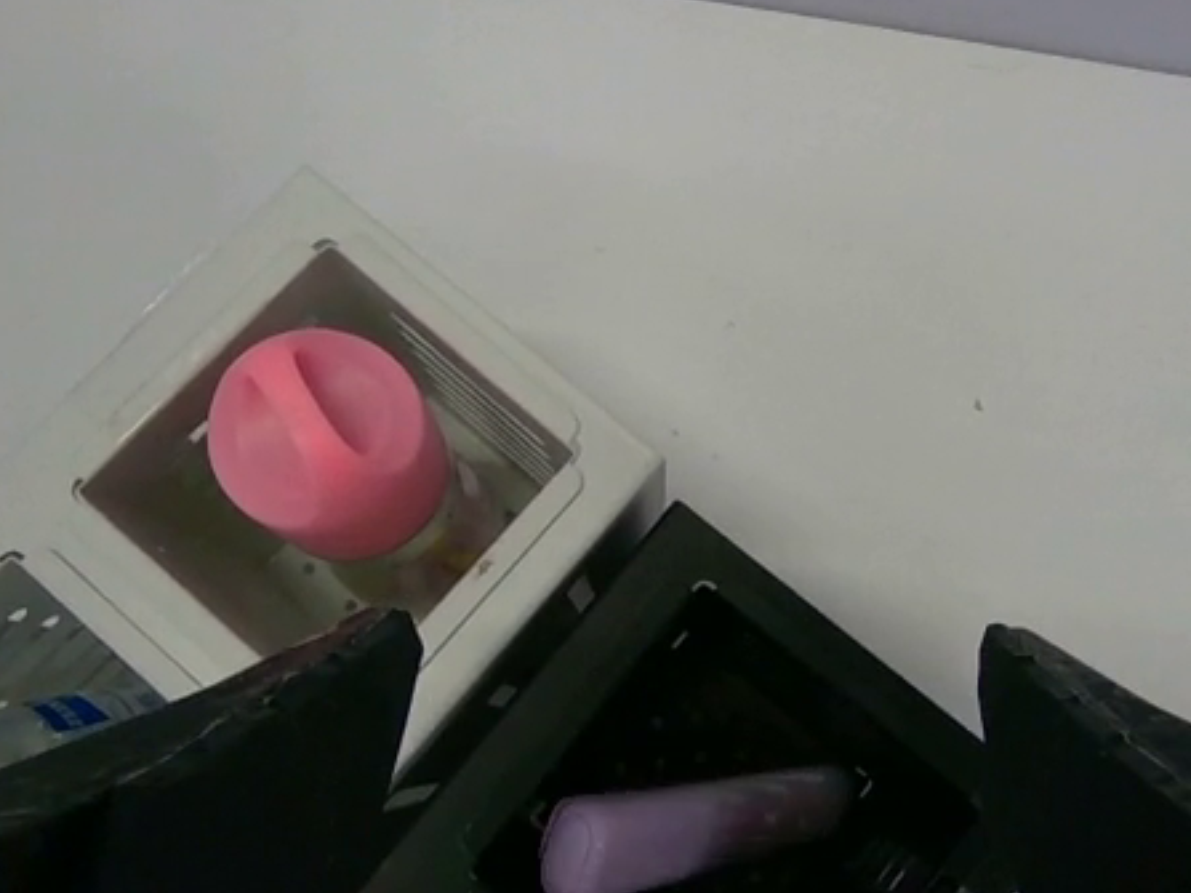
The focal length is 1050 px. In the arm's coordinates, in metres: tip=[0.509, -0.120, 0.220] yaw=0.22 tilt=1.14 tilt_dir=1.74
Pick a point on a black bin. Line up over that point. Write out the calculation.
Black bin: at (600, 678)
Spot straight below the gripper: (655, 720)
Error right in the picture ≈ -0.015 m
Error up in the picture ≈ 0.002 m
Picture right, in the arm's axes = (cos(yaw), sin(yaw)) = (cos(0.22), sin(0.22)) = (0.976, 0.218)
Picture up, in the arm's axes = (-sin(yaw), cos(yaw)) = (-0.218, 0.976)
Move = error right × picture right + error up × picture up = -0.015 × (0.976, 0.218) + 0.002 × (-0.218, 0.976) = (-0.015, -0.001) m
New position = tip + move = (0.509, -0.120) + (-0.015, -0.001) = (0.494, -0.121) m
Length of the move = √((-0.015)² + (-0.001)²) = 0.015 m
Lined up before the move (within 0.02 m)? 0.015 < 0.02, so yes
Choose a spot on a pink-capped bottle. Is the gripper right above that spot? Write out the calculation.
Pink-capped bottle: at (326, 438)
Spot straight below the gripper: (655, 720)
Error right in the picture ≈ -0.066 m
Error up in the picture ≈ 0.042 m
Picture right, in the arm's axes = (cos(yaw), sin(yaw)) = (cos(0.22), sin(0.22)) = (0.976, 0.218)
Picture up, in the arm's axes = (-sin(yaw), cos(yaw)) = (-0.218, 0.976)
Move = error right × picture right + error up × picture up = -0.066 × (0.976, 0.218) + 0.042 × (-0.218, 0.976) = (-0.074, 0.027) m
New position = tip + move = (0.509, -0.120) + (-0.074, 0.027) = (0.435, -0.093) m
Length of the move = √((-0.074)² + 0.027²) = 0.079 m
Lined up (within 0.02 m)? 0.079 ≥ 0.02, so no
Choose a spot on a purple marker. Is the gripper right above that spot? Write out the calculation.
Purple marker: at (694, 833)
Spot straight below the gripper: (655, 720)
Error right in the picture ≈ 0.008 m
Error up in the picture ≈ -0.029 m
Picture right, in the arm's axes = (cos(yaw), sin(yaw)) = (cos(0.22), sin(0.22)) = (0.976, 0.218)
Picture up, in the arm's axes = (-sin(yaw), cos(yaw)) = (-0.218, 0.976)
Move = error right × picture right + error up × picture up = 0.008 × (0.976, 0.218) + (-0.029) × (-0.218, 0.976) = (0.014, -0.027) m
New position = tip + move = (0.509, -0.120) + (0.014, -0.027) = (0.523, -0.147) m
Length of the move = √(0.014² + (-0.027)²) = 0.030 m
Lined up (within 0.02 m)? 0.030 ≥ 0.02, so no
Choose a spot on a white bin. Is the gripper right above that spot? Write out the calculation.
White bin: at (480, 331)
Spot straight below the gripper: (655, 720)
Error right in the picture ≈ -0.043 m
Error up in the picture ≈ 0.077 m
Picture right, in the arm's axes = (cos(yaw), sin(yaw)) = (cos(0.22), sin(0.22)) = (0.976, 0.218)
Picture up, in the arm's axes = (-sin(yaw), cos(yaw)) = (-0.218, 0.976)
Move = error right × picture right + error up × picture up = -0.043 × (0.976, 0.218) + 0.077 × (-0.218, 0.976) = (-0.059, 0.066) m
New position = tip + move = (0.509, -0.120) + (-0.059, 0.066) = (0.450, -0.054) m
Length of the move = √((-0.059)² + 0.066²) = 0.089 m
Lined up (within 0.02 m)? 0.089 ≥ 0.02, so no
